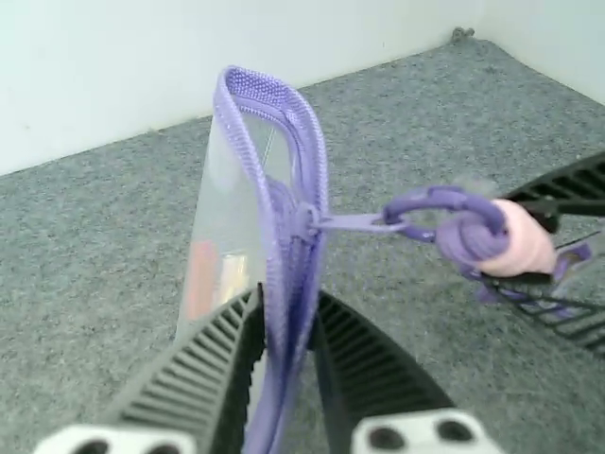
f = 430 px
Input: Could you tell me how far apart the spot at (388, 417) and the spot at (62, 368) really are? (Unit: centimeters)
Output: The spot at (388, 417) and the spot at (62, 368) sit about 28.8 cm from each other.
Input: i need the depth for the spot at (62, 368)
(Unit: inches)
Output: The depth of the spot at (62, 368) is 11.6 in.
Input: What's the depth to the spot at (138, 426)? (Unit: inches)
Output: Measured from the camera, the spot at (138, 426) is 2.9 in away.
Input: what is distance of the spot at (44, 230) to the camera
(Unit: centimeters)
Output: In camera coordinates, the spot at (44, 230) has a depth of 37.8 cm.
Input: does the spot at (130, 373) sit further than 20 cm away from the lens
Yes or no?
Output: Yes
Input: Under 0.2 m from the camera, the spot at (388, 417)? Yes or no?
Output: Yes
